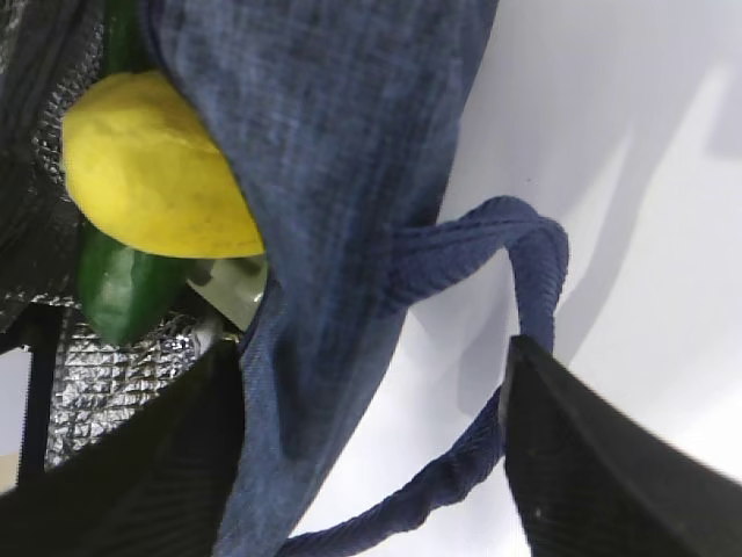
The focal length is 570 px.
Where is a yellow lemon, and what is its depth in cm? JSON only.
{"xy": [151, 179], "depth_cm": 13.2}
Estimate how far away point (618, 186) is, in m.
0.194
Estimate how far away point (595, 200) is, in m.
0.198
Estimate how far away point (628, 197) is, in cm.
19.2
